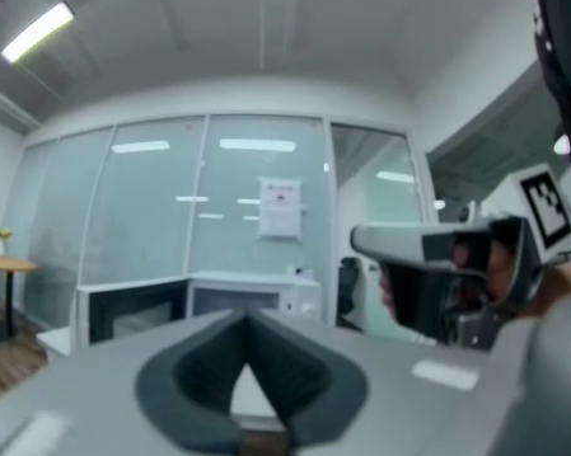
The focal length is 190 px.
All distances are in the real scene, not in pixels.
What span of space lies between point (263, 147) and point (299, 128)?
0.379m

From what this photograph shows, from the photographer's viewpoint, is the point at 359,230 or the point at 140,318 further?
the point at 140,318

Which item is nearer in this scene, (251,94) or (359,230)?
(359,230)

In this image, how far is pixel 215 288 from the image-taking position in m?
0.543

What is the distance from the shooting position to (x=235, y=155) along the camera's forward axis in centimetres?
145.6

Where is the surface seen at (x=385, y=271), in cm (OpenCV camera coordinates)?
(9.1, 3.9, 16.9)

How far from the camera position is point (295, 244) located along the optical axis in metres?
1.405

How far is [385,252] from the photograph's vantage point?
0.144 metres

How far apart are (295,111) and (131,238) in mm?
1807

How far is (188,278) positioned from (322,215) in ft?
3.727

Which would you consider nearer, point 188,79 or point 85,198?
point 85,198

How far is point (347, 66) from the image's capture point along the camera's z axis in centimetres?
181.4

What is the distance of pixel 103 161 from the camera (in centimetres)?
126.2

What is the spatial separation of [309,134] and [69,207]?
2.437 metres

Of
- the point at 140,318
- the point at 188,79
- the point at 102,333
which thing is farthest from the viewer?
the point at 188,79

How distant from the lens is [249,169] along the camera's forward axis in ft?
4.758

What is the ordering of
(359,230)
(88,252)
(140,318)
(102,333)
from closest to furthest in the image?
(359,230) → (102,333) → (140,318) → (88,252)

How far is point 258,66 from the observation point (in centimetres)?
167.0

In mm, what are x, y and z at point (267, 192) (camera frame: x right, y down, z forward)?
(-131, -271, 1437)

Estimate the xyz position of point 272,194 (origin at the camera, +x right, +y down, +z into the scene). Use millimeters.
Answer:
(-92, -250, 1439)

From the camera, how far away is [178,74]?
5.048ft

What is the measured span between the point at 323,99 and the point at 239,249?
1.620m

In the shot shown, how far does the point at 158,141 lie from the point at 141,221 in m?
0.764
